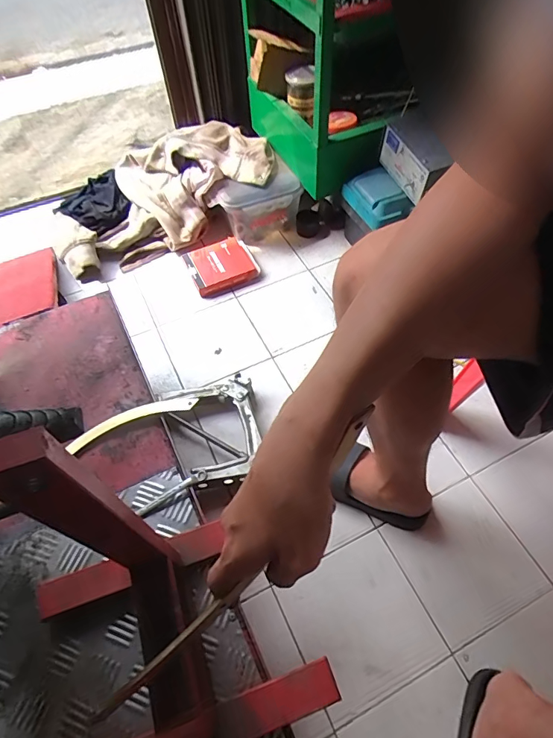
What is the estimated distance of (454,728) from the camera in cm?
57.5

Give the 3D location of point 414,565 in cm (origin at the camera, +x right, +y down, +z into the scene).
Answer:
(22.5, 32.0, 70.2)

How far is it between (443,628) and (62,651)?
20.70 inches

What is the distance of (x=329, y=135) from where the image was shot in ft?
2.989

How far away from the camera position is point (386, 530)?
0.730 metres

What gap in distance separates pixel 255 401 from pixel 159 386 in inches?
7.96

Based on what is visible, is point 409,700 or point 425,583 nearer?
point 409,700

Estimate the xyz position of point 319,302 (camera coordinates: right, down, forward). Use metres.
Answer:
(0.102, -0.158, 1.023)

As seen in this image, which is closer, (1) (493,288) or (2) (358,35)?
(1) (493,288)

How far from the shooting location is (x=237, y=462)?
74.0 cm

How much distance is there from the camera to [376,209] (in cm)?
90.9

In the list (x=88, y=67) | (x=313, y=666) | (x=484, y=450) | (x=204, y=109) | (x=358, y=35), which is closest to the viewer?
(x=313, y=666)

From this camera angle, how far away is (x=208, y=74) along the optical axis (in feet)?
3.469

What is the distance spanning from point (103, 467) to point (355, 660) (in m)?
0.458

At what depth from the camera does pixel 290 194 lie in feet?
3.400

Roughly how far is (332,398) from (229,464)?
0.521m

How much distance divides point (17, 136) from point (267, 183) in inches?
36.11

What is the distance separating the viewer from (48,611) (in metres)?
0.491

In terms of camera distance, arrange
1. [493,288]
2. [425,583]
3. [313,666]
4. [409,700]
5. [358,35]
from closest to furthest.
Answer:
[493,288] → [313,666] → [409,700] → [425,583] → [358,35]

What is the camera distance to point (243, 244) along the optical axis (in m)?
1.078

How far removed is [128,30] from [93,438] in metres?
1.848

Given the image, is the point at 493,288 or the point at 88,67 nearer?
the point at 493,288

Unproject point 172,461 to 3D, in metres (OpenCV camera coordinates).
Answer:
(-0.149, 0.133, 0.617)
